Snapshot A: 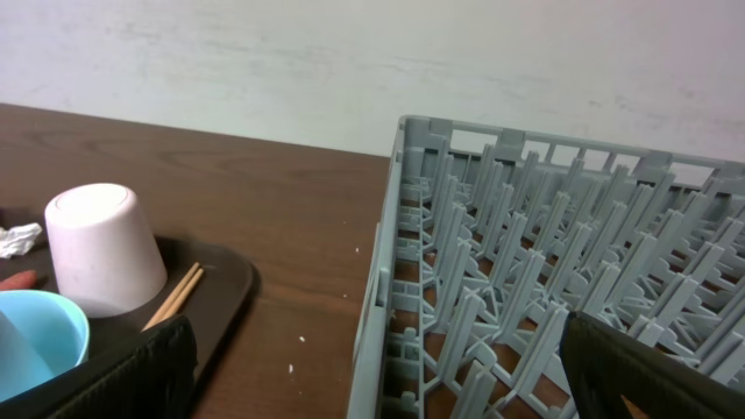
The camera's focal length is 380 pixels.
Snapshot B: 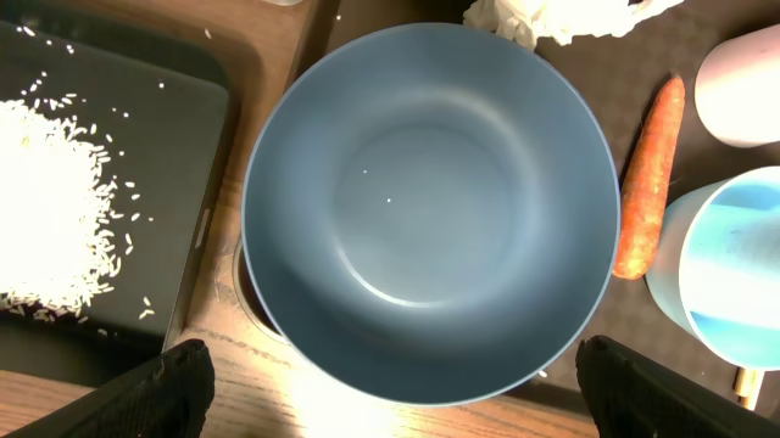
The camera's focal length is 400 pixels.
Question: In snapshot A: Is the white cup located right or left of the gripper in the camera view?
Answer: left

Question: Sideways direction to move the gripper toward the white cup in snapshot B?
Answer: right

